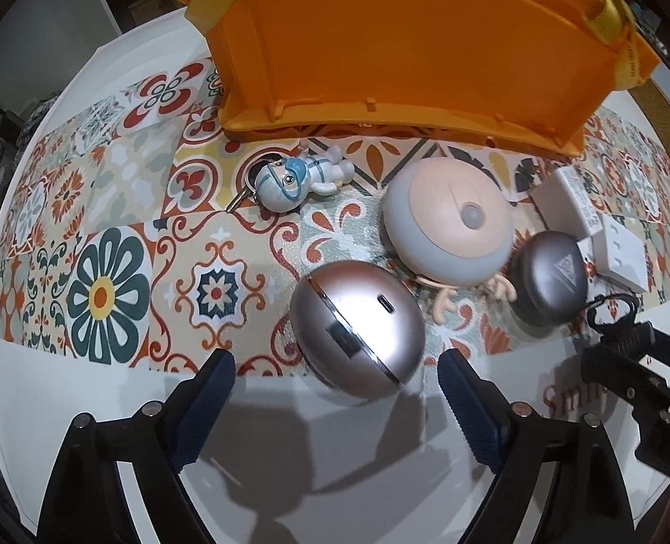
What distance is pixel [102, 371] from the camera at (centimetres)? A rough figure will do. Close to 13 cm.
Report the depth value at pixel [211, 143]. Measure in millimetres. Roughly 168 mm from the viewpoint.
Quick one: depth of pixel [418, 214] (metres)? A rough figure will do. Roughly 0.12 m from the viewpoint.
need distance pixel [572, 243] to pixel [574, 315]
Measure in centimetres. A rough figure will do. About 4 cm, straight-line.
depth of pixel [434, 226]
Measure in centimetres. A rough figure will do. About 12 cm.
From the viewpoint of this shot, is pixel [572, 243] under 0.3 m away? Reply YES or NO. YES
